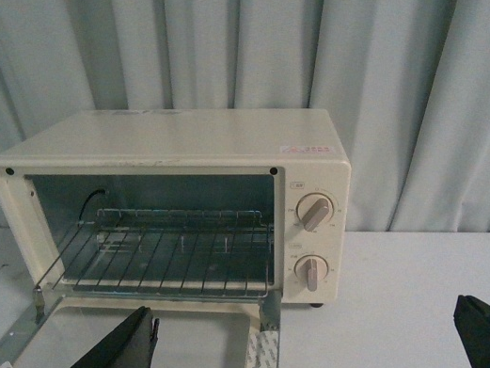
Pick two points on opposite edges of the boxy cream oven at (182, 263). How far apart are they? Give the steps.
Physical span ≈ 35.9 cm
Opposite edges: (21, 251), (338, 275)
Span in the image = √((338 - 21)² + (275 - 251)²) = 318 px
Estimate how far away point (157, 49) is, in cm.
48.9
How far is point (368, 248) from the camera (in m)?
0.604
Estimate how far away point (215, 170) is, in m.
0.362
